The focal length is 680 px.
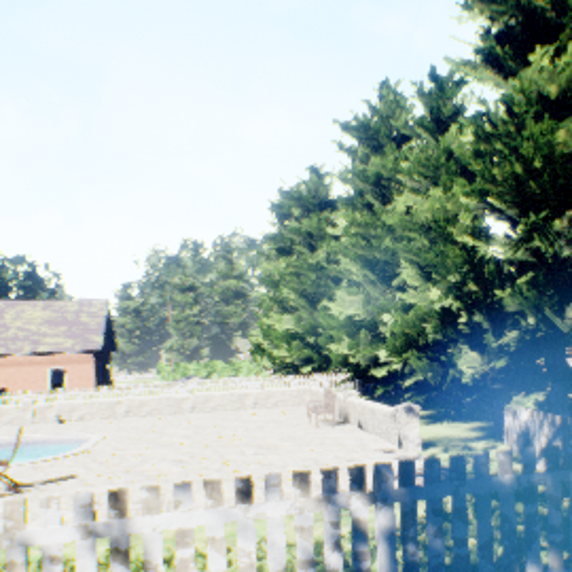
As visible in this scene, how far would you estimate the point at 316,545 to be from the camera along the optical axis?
789 cm

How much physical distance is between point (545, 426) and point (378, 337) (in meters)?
13.5

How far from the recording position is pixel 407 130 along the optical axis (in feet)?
68.8

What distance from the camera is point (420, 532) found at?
789 centimetres

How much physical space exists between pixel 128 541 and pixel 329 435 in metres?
14.0

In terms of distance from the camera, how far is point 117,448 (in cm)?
1885

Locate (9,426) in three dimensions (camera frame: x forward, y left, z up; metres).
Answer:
(28.15, 10.15, -5.53)

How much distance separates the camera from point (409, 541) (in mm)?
4959

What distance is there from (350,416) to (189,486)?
16.3 metres

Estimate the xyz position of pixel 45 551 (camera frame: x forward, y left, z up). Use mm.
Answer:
(4731, 1523, -1770)

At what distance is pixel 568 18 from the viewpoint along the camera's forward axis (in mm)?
13838

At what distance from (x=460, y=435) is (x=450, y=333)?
11.6 feet

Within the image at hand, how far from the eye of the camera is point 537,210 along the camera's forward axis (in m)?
14.4

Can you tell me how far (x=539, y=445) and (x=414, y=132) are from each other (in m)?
12.0

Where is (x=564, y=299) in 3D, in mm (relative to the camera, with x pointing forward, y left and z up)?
(14253, -6252, -304)

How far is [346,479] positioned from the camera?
1172 cm

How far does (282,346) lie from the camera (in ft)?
118
